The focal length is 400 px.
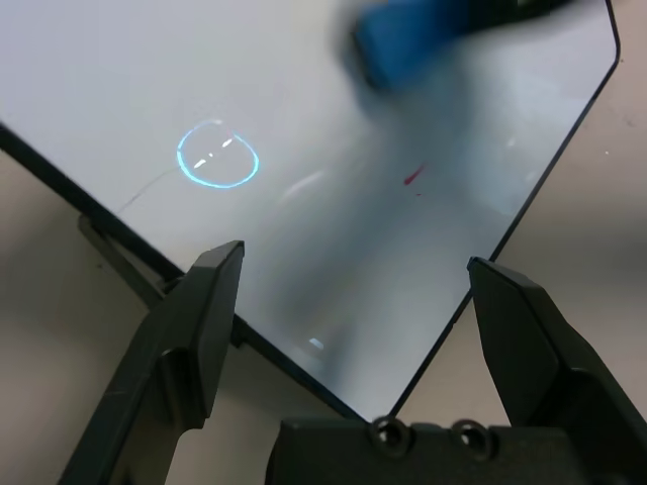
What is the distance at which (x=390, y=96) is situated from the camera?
0.193 meters

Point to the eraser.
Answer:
(404, 34)
